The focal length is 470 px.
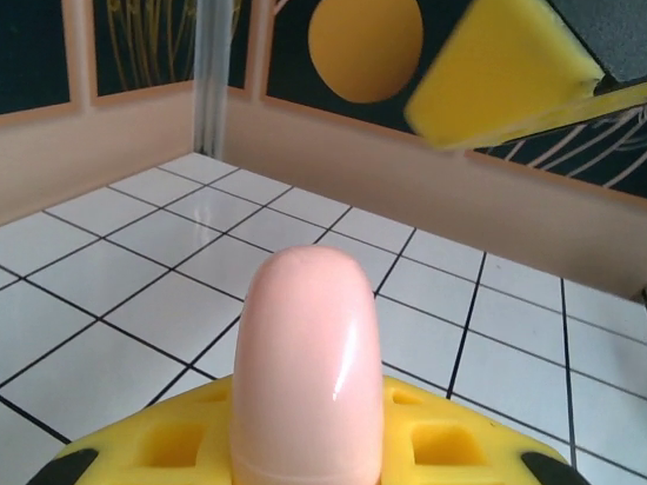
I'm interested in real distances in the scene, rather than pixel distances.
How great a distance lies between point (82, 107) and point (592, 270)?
0.737 metres

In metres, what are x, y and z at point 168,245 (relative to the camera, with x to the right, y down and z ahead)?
(-0.179, 0.003, 0.530)

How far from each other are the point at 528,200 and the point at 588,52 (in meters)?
0.633

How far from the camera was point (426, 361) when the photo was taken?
0.438m

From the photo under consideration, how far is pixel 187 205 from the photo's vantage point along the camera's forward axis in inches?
24.38

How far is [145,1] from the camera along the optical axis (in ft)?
2.037

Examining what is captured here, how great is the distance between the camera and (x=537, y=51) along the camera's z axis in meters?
0.095

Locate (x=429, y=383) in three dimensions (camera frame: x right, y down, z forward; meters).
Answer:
(0.093, 0.123, 0.416)

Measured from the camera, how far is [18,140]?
0.519m

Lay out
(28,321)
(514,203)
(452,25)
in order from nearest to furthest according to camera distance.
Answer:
(28,321), (452,25), (514,203)

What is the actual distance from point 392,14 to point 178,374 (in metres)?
0.555

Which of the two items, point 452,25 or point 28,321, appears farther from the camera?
point 452,25

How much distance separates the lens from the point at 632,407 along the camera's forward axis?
1.428 feet

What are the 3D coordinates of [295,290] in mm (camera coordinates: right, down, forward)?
(-4, 6, 63)

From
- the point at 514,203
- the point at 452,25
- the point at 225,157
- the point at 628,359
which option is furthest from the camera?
the point at 225,157

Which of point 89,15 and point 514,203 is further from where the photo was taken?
point 514,203

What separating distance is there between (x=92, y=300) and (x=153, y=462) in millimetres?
409

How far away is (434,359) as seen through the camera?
443 millimetres

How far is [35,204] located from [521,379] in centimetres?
58.9

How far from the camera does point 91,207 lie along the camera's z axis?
57.2 cm

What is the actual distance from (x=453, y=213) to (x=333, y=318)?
2.287 ft

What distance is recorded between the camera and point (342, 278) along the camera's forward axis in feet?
0.219

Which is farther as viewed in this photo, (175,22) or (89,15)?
(175,22)
